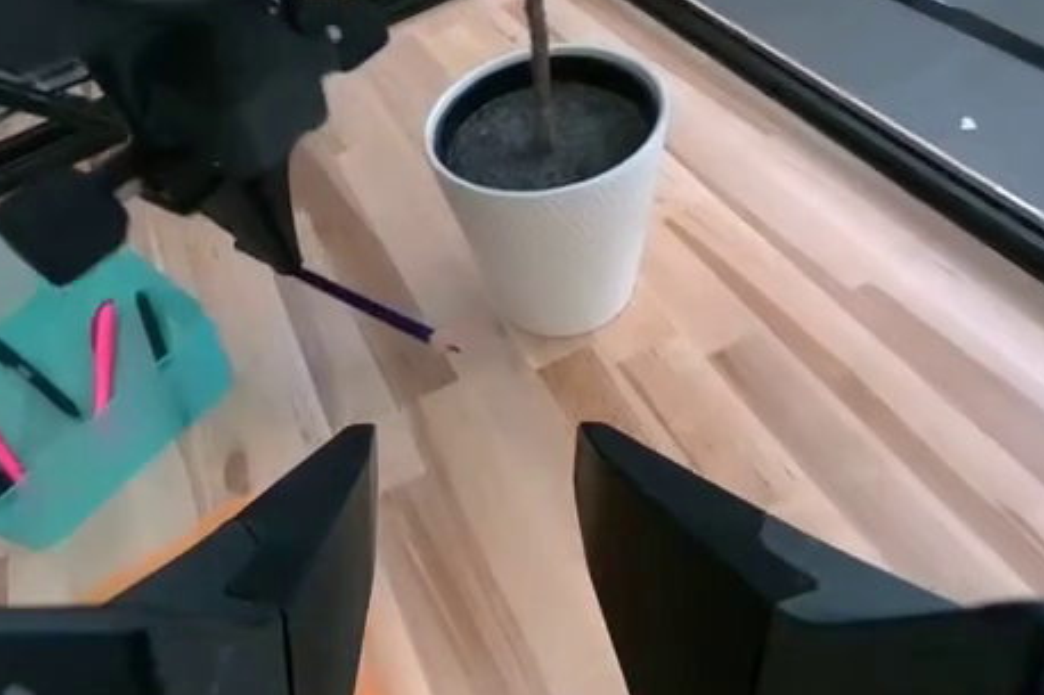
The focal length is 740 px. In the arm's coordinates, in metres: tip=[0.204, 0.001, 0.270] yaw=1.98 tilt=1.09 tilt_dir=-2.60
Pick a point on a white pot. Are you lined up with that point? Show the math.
White pot: pixel (555, 238)
Going straight down, the gripper lands: below the image
Offset right in the image ≈ 0.019 m
Offset up in the image ≈ 0.232 m
Image right, in the arm's axes = (cos(yaw), sin(yaw)) = (cos(1.98), sin(1.98)) = (-0.398, 0.917)
Image up, in the arm's axes = (-sin(yaw), cos(yaw)) = (-0.917, -0.398)
Move = offset right · image right + offset up · image up = 0.019 · (-0.398, 0.917) + 0.232 · (-0.917, -0.398) = (-0.220, -0.075) m
Goal = tip + move = (0.204, 0.001) + (-0.220, -0.075) = (-0.016, -0.074) m
Length of the move = √((-0.220)² + (-0.075)²) = 0.232 m
Lined up (within 0.02 m)? 0.232 ≥ 0.02, so no
